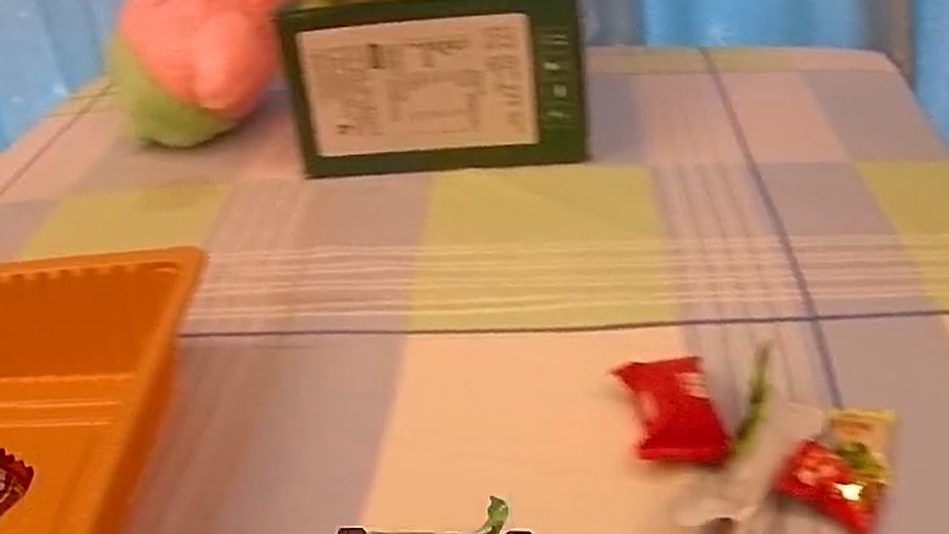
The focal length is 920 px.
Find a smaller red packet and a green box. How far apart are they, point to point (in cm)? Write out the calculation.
Smaller red packet: at (670, 396), depth: about 40.7 cm
Green box: at (446, 64), depth: about 58.9 cm
Offset in the image plane: about 22.8 cm
Depth offset = 58.9 - 40.7 = 18.2 cm
Total distance = sqrt(offset in the image plane^2 + depth offset^2) = sqrt(22.8^2 + 18.2^2) = 29.2 cm
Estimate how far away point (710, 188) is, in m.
0.577
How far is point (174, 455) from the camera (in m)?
0.447
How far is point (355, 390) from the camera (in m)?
0.468
